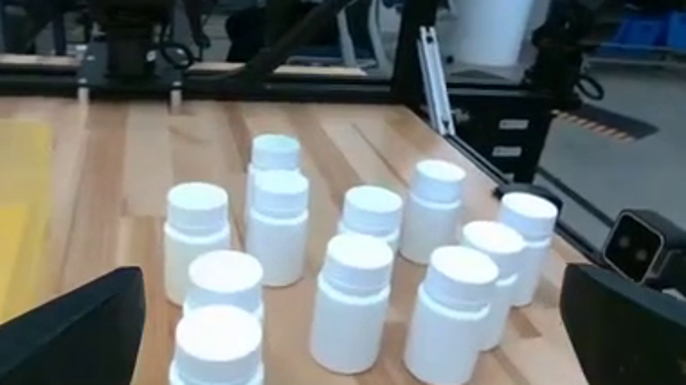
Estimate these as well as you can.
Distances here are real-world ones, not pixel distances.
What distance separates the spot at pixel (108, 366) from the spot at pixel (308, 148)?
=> 54.0 cm
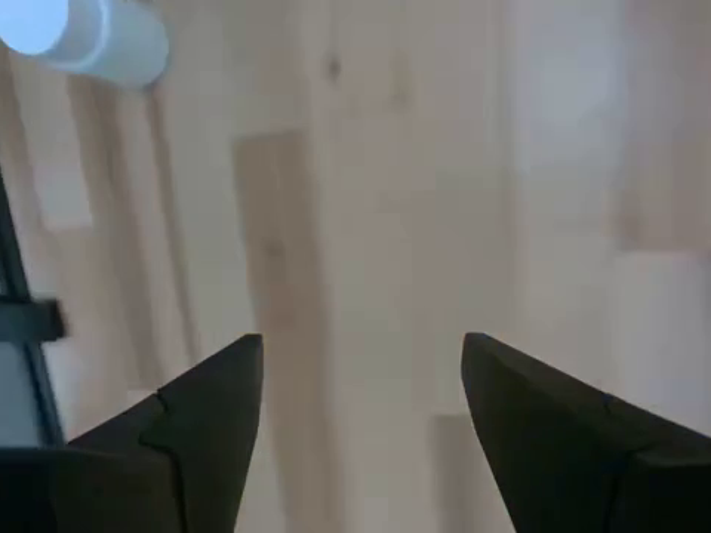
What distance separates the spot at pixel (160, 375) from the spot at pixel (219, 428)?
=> 22.9 cm
